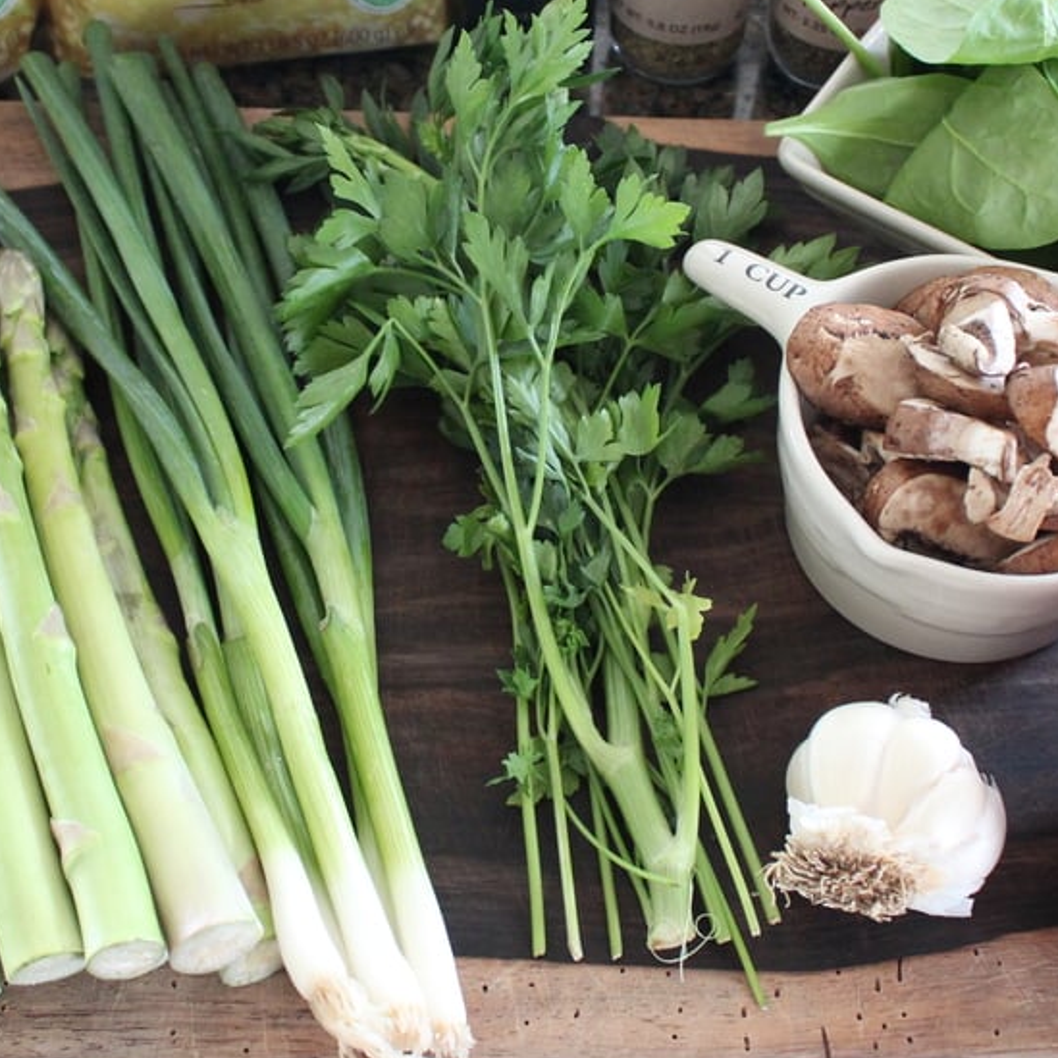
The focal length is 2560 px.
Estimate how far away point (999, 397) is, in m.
0.580
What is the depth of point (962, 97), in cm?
63.3
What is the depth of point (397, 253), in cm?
62.3
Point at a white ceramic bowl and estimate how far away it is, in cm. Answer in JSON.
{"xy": [937, 239], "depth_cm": 63.7}
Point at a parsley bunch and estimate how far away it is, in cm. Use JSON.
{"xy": [557, 428], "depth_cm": 61.0}
